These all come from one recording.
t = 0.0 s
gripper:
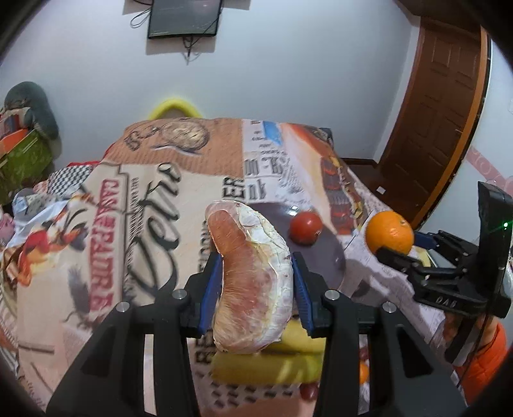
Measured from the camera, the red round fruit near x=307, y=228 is 0.274 m away.
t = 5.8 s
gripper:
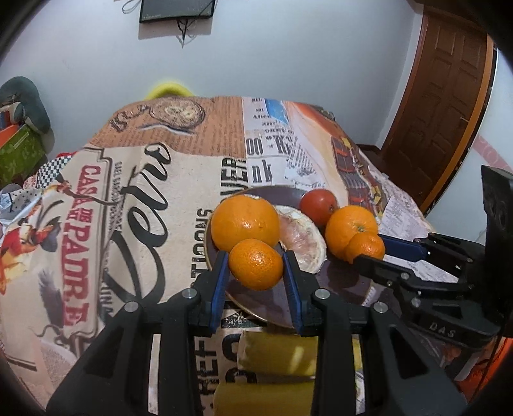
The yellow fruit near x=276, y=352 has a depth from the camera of 0.114 m.
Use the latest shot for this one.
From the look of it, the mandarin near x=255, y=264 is 0.101 m from the camera.
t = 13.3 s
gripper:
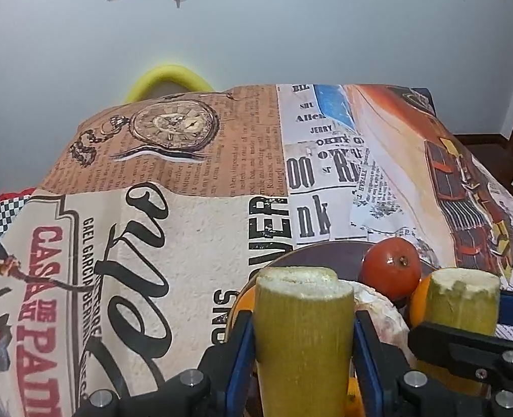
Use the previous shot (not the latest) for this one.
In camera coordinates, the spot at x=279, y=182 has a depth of 0.304 m.
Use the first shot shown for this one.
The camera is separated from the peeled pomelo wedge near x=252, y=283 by 0.106 m.
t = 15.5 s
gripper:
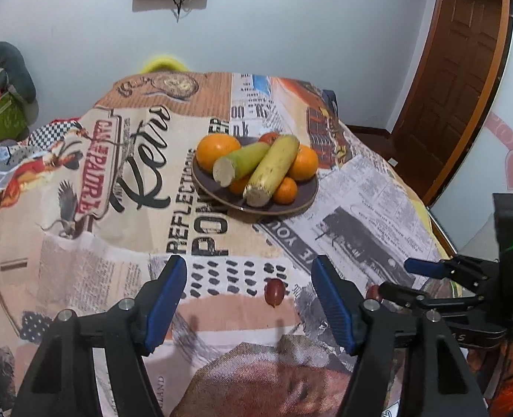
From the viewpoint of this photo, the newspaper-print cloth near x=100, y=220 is 0.229 m away.
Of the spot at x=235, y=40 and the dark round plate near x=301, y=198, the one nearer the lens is the dark round plate near x=301, y=198.
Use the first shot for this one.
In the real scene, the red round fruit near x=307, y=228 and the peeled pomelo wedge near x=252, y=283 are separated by 0.184 m, point to point.
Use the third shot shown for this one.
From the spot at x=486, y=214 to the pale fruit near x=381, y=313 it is 0.225 m.
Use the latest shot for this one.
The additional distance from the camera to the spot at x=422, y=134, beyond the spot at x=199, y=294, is 1.402 m.
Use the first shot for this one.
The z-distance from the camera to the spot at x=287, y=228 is 0.309 m.
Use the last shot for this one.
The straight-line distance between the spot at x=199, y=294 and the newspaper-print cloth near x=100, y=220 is 0.149 m.
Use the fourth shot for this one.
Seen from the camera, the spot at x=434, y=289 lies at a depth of 0.255 m.
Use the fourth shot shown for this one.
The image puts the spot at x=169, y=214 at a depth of 0.271 m.
